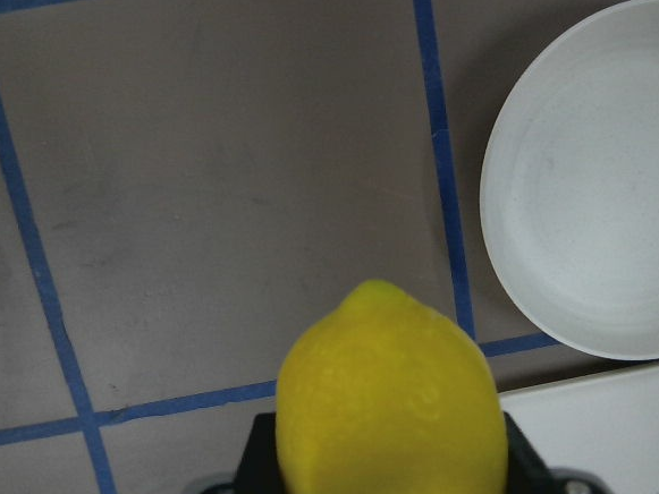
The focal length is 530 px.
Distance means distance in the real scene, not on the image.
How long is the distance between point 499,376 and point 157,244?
0.225 meters

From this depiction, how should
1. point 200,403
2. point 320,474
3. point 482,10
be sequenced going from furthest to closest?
point 200,403, point 482,10, point 320,474

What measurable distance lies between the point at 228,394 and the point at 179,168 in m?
0.140

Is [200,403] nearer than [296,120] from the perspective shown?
No

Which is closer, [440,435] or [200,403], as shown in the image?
[440,435]

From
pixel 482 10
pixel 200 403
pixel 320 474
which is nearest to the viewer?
pixel 320 474

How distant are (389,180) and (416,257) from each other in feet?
0.161

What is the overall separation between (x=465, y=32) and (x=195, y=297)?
0.708ft

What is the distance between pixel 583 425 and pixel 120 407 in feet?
0.964

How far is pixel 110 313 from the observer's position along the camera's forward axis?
1.031 feet

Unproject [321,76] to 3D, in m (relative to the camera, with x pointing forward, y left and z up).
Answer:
(0.293, 0.004, 0.094)

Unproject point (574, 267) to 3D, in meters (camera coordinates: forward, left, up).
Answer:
(0.315, -0.148, -0.013)

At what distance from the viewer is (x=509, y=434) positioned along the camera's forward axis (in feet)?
0.447

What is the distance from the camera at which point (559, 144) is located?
0.986 ft

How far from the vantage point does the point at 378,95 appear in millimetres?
296

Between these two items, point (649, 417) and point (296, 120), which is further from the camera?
point (649, 417)

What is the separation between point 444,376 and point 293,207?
18.9 cm

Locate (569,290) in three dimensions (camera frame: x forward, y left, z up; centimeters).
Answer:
(31.7, -14.6, -2.7)

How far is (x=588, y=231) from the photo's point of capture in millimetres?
311

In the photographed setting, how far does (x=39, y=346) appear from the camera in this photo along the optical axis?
31.6cm

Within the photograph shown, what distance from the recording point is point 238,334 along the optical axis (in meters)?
0.320

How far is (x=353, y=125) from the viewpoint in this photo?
298 mm

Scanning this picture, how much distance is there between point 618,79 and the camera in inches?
11.60
